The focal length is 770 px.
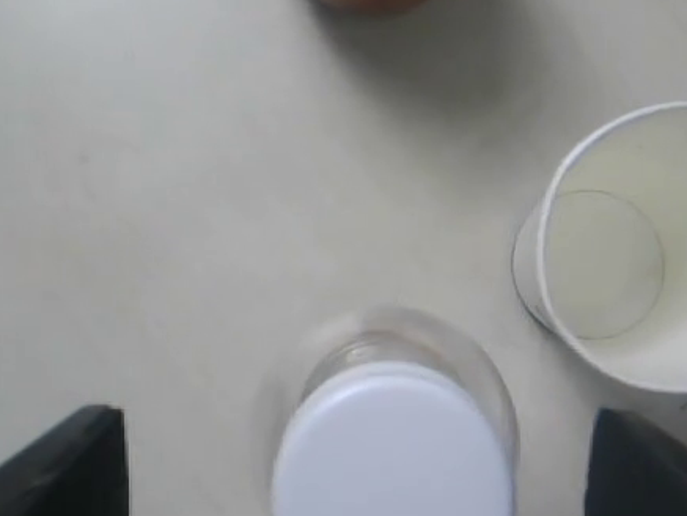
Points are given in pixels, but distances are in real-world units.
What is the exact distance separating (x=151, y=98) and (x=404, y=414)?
0.202 m

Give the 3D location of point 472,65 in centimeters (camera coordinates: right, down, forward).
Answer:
(4.7, -7.1, 28.3)

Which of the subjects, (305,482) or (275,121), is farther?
(275,121)

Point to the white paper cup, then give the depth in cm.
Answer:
[683, 249], 26.1 cm

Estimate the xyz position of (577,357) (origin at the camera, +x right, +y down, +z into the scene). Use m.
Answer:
(0.083, 0.036, 0.274)

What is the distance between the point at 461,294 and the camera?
278mm

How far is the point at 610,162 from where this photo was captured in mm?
248

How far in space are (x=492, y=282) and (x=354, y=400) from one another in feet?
0.536

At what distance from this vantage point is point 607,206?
0.276 meters

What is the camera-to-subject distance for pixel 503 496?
0.121m

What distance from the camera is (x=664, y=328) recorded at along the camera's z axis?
0.825ft

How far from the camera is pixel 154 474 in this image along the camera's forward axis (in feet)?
0.917

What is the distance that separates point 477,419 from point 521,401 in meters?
0.159

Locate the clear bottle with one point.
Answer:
[393, 490]

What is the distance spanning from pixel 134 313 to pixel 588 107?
181 mm

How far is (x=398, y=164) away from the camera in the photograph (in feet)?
0.925

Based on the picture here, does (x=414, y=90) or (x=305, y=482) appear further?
(x=414, y=90)

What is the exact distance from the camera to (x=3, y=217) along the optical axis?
0.947 ft
